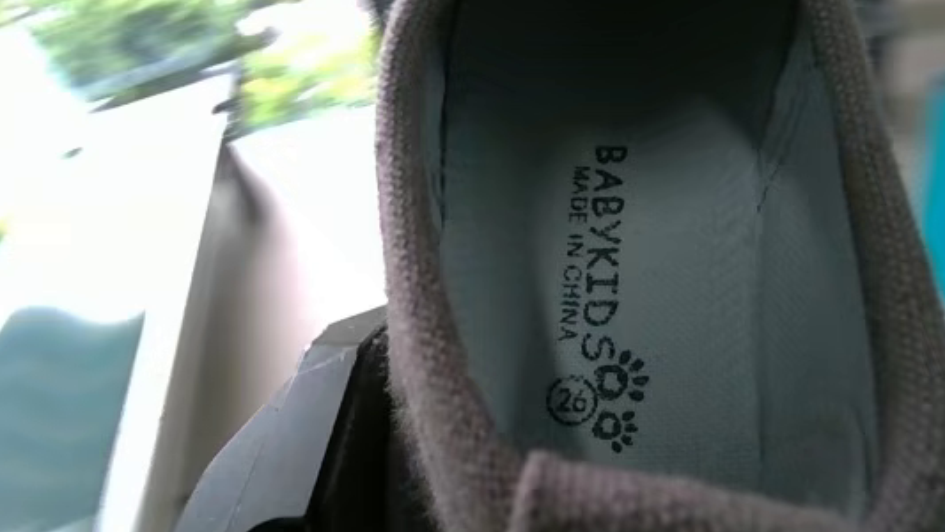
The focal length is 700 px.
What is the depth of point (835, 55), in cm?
6.6
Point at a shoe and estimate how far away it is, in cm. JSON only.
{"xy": [679, 449], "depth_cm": 10.2}
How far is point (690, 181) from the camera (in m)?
0.114
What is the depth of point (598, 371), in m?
0.110
